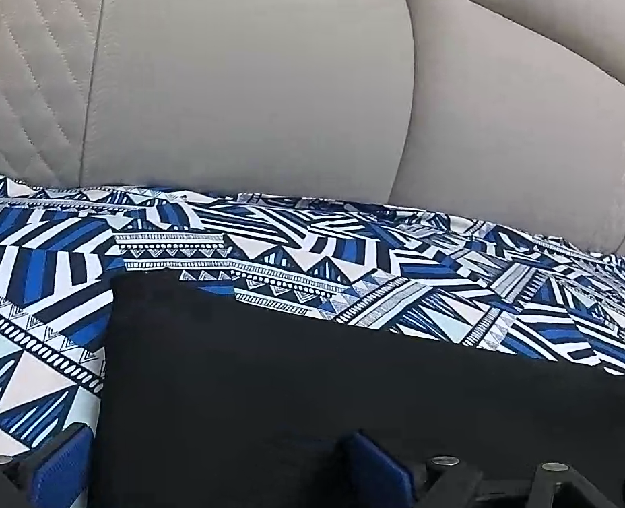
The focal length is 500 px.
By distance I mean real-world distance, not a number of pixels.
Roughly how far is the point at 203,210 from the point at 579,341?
276mm

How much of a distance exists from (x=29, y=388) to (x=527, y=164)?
51.5cm

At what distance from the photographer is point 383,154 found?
0.466 m

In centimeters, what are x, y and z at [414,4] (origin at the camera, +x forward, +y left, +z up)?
(46.8, -11.2, 25.7)

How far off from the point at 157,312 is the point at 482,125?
0.419m

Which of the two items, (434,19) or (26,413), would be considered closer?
(26,413)

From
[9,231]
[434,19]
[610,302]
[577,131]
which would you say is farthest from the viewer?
[577,131]

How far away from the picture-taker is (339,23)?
41.2 cm

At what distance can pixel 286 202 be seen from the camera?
1.374 ft

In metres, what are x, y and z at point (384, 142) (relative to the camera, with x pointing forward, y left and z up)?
(0.462, -0.068, 0.104)

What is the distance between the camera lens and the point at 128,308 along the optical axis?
0.586ft

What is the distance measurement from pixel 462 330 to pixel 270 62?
0.257m

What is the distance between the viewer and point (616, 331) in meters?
0.341

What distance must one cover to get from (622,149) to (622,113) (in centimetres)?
4.9

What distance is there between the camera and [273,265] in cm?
27.7

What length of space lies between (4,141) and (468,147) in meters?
0.423

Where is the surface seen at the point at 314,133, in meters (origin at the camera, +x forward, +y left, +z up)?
(0.423, -0.003, 0.103)

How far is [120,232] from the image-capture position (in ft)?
0.899

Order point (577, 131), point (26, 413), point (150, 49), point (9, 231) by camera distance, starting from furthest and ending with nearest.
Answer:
point (577, 131) → point (150, 49) → point (9, 231) → point (26, 413)

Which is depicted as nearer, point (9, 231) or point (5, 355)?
point (5, 355)

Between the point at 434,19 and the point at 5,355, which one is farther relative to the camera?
the point at 434,19

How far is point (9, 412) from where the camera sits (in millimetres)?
144

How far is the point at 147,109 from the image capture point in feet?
1.170
